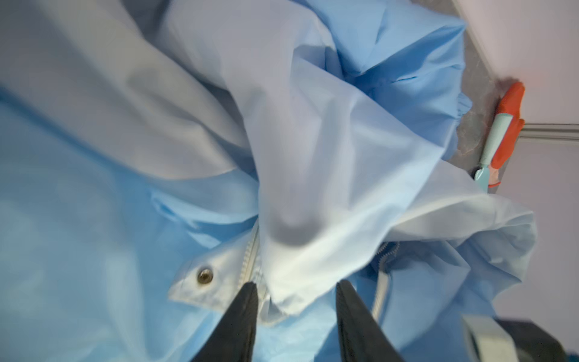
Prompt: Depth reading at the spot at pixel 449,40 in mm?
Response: I'd say 153 millimetres.

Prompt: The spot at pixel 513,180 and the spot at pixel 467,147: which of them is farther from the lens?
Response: I think the spot at pixel 513,180.

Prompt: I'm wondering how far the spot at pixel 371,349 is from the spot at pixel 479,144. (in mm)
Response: Just about 550 millimetres.

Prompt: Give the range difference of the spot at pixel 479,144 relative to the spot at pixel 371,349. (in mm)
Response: That's about 379 millimetres.

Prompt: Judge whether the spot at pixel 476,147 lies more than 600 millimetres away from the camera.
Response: No

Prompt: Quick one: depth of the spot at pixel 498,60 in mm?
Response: The camera is 406 millimetres from the spot at pixel 498,60.

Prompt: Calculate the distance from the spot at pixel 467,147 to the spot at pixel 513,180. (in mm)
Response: Best guess: 319 millimetres.

